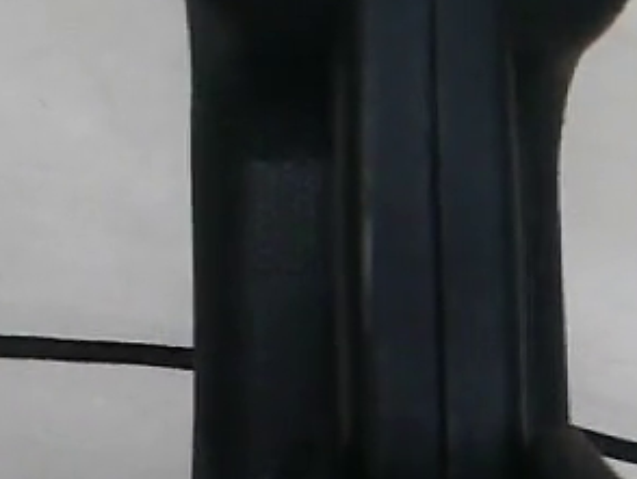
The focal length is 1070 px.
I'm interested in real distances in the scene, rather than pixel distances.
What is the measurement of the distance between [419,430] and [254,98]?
0.05 meters

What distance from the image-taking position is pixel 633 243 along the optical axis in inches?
12.86

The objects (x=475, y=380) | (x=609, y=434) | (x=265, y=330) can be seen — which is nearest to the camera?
(x=475, y=380)

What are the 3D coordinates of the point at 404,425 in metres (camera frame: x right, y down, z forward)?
(0.009, 0.020, 0.111)

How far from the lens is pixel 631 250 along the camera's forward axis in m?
0.33

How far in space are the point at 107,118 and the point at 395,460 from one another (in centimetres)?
23.9

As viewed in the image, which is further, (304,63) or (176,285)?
(176,285)

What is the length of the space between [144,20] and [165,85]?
0.02 m

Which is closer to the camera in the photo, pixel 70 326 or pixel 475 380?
pixel 475 380

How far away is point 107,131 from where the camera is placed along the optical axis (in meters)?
0.33

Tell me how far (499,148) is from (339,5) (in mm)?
26

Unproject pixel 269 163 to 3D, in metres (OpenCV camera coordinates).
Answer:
(-0.007, -0.010, 0.145)

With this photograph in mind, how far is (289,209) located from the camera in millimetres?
144

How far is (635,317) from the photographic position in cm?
32.4

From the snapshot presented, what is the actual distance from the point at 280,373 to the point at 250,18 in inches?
1.80

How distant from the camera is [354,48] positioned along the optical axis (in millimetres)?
119

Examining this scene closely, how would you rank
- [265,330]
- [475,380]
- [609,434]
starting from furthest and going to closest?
1. [609,434]
2. [265,330]
3. [475,380]

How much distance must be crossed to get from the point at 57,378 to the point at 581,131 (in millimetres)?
176

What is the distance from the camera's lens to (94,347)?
1.057 feet

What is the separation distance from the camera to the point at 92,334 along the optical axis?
1.058ft

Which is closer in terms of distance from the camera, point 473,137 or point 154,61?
point 473,137

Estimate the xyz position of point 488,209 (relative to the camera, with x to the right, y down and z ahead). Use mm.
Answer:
(18, -3, 115)

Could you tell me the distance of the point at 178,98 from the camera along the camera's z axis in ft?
1.08
